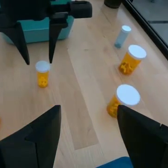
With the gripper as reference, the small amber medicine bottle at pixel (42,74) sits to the left.
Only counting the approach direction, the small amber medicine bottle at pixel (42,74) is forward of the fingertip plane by 7.4 in.
